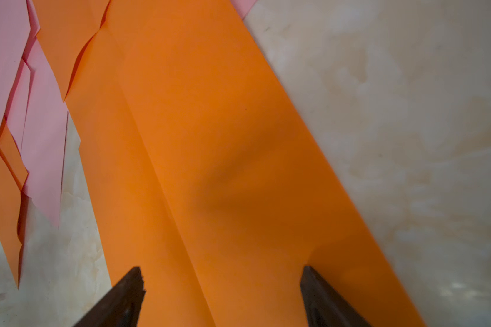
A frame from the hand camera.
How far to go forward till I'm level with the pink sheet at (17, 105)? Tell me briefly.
Approx. 0.27 meters.
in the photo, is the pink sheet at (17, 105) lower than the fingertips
No.
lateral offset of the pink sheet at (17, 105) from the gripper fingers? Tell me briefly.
0.34 meters to the left, roughly.
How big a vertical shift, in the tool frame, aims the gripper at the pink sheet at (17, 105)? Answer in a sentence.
Move 0.03 meters up.
